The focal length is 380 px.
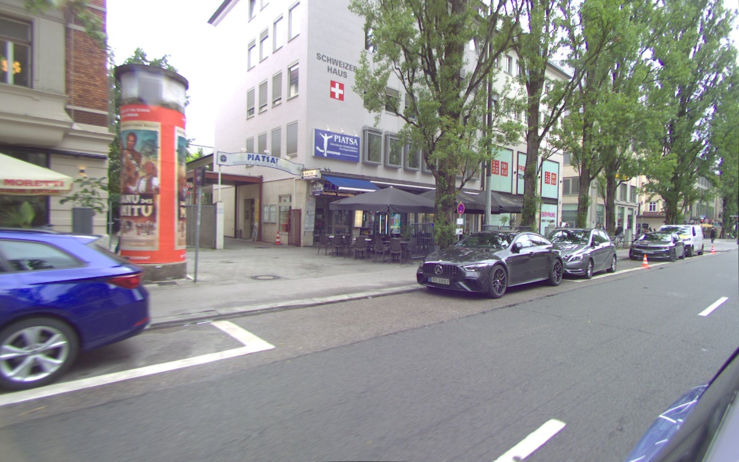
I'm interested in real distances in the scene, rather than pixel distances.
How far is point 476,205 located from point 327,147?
8056 mm

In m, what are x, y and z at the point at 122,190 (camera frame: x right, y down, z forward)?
(-5.50, -0.79, 8.70)

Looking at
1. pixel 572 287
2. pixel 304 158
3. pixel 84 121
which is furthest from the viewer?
pixel 304 158

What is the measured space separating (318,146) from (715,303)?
16.2 meters

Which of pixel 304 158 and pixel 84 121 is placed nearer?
pixel 84 121

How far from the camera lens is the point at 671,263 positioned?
1667 centimetres

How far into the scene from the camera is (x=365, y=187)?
18.4m

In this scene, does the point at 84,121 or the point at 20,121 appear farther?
the point at 84,121

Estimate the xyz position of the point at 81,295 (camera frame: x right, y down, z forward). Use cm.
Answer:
(-277, 65, 374)

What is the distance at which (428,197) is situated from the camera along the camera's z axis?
61.4 ft

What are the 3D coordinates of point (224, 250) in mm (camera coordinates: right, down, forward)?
(-6011, 966, 16438)

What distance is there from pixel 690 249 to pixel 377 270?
68.7ft

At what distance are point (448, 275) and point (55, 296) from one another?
21.7 feet

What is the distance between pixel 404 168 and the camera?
2401cm

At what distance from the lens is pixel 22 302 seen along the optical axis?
3.39 metres

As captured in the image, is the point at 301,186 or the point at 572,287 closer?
the point at 572,287

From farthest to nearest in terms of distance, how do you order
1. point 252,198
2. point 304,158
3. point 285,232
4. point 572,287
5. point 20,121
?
point 252,198 > point 285,232 > point 304,158 > point 20,121 > point 572,287

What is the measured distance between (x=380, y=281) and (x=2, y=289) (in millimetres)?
7449

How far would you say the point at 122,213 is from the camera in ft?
28.5

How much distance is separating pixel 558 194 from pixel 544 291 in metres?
33.3

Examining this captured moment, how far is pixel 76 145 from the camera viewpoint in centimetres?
1347

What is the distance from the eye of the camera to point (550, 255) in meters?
9.81

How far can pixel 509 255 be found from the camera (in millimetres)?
8621
